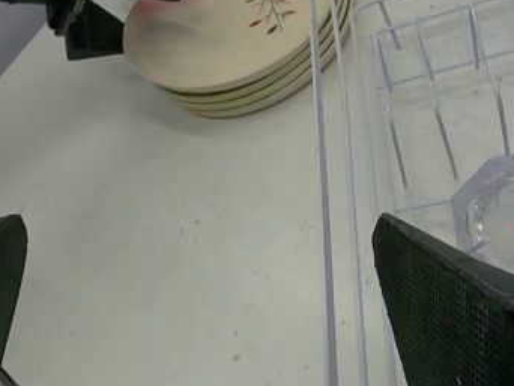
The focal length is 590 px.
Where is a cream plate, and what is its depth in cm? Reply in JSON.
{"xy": [235, 29], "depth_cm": 57.0}
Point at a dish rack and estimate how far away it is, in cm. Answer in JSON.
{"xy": [511, 32], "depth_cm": 44.3}
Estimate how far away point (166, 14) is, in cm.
60.8
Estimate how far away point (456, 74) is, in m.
0.445
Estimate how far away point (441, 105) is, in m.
0.435
